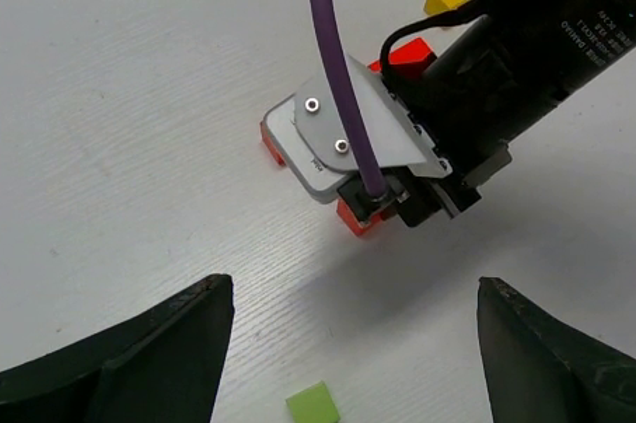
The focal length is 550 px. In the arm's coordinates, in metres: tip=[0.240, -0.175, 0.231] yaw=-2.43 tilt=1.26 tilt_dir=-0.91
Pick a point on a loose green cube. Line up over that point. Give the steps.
Loose green cube: at (310, 412)
Going straight down, the gripper lands at: (313, 375)
Error right in the picture ≈ -0.002 m
Error up in the picture ≈ -0.024 m
Picture right, in the arm's axes = (cos(yaw), sin(yaw)) = (cos(-2.43), sin(-2.43)) = (-0.757, -0.653)
Picture up, in the arm's axes = (-sin(yaw), cos(yaw)) = (0.653, -0.757)
Move = error right * picture right + error up * picture up = -0.002 * (-0.757, -0.653) + (-0.024) * (0.653, -0.757) = (-0.014, 0.019) m
Target = tip + move = (0.240, -0.175) + (-0.014, 0.019) = (0.226, -0.156) m
Length of the move = sqrt((-0.014)^2 + 0.019^2) = 0.024 m
Lined up already (within 0.02 m)? 0.024 >= 0.02, so no
